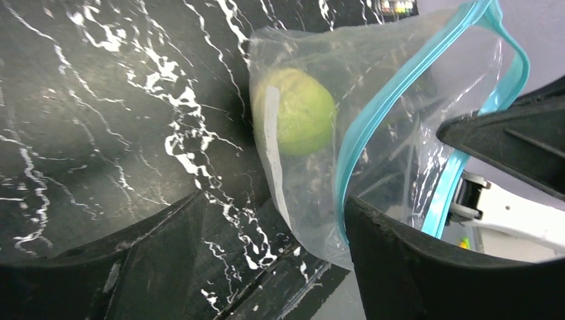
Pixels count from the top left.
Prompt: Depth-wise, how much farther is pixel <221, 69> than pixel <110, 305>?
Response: 26.0 cm

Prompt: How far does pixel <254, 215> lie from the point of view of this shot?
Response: 37.1 cm

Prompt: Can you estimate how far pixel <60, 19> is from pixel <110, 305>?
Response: 27.2 cm

